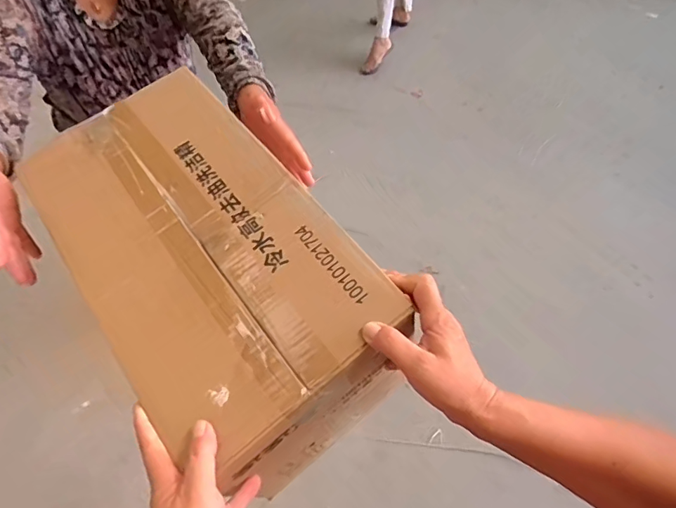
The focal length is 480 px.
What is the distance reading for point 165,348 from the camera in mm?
433

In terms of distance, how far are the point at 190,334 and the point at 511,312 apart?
4.876 feet

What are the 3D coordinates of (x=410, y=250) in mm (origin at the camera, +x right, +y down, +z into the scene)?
(278, -16, 1818)

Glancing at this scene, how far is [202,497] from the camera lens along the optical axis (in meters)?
0.345

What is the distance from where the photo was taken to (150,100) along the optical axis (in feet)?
1.878

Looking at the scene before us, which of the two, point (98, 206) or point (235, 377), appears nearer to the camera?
point (235, 377)

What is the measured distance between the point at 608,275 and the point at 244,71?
1464 mm

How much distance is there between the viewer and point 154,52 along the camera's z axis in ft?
2.972

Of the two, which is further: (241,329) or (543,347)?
(543,347)

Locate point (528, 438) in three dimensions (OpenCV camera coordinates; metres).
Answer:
(0.150, 0.145, 0.380)

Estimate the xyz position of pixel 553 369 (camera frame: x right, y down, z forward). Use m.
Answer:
(0.759, 0.406, 1.686)

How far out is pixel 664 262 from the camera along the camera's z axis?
1.494 meters

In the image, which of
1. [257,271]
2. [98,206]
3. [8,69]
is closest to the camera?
[257,271]

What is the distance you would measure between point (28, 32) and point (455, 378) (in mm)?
818

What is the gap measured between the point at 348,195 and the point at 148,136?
1374 millimetres

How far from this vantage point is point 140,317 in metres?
0.449

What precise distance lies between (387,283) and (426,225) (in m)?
1.364

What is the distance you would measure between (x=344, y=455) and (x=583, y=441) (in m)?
1.093

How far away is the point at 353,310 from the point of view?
426 millimetres

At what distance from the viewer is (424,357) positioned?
387mm

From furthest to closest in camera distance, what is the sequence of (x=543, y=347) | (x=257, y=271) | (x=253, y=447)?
(x=543, y=347) → (x=257, y=271) → (x=253, y=447)

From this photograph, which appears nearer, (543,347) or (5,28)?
(5,28)

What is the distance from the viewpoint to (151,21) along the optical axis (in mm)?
864
